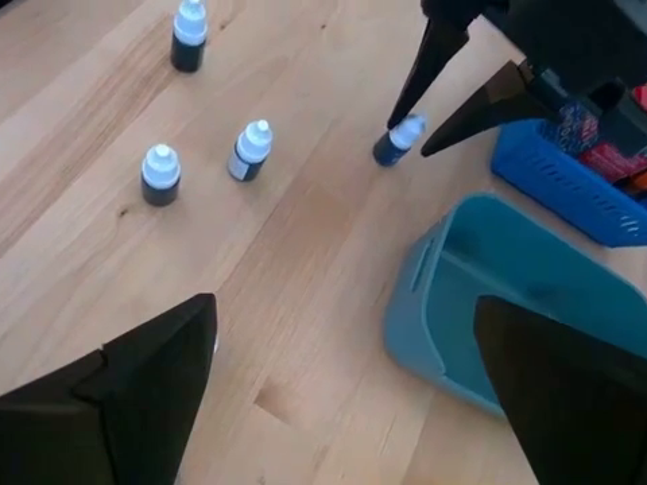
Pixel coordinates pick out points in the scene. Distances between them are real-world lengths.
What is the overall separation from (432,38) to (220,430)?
0.23 metres

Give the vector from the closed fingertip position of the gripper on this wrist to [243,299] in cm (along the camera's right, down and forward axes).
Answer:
(-5.1, 1.3, 12.9)

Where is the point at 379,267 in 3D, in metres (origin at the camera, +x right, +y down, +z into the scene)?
(0.035, 0.016, 0.277)

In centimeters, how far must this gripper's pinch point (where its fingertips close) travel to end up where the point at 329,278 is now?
15.2

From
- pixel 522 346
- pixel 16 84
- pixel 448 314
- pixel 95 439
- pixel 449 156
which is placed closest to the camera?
pixel 95 439

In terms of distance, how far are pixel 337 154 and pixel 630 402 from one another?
0.24 metres

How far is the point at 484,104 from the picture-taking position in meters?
0.25

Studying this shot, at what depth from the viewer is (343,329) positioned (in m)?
0.26

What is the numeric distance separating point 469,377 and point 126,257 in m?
0.21

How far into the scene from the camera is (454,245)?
0.29 meters

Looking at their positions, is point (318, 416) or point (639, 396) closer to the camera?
point (639, 396)

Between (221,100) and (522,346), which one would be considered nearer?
(522,346)

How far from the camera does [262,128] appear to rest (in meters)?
0.22

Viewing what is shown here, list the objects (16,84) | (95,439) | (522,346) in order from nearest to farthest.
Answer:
(95,439), (522,346), (16,84)

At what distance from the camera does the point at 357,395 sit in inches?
9.69

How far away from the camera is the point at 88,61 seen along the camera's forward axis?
0.25m

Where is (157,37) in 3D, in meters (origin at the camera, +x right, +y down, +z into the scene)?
(-0.104, -0.128, 0.267)

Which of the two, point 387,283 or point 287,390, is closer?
point 287,390

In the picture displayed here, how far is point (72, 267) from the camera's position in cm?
21.1

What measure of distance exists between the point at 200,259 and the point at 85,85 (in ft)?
0.39

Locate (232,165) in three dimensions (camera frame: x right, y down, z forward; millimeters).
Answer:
(-52, -44, 250)

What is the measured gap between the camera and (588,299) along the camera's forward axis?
0.937ft

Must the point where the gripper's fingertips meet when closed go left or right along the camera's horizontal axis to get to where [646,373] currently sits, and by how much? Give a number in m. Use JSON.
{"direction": "right", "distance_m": 0.042}

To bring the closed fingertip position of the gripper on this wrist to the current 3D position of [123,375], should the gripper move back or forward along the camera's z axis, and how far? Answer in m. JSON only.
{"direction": "back", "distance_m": 0.045}

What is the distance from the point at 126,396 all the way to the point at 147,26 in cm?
26.9

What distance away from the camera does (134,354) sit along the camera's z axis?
0.234 ft

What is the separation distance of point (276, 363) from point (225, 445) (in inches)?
1.85
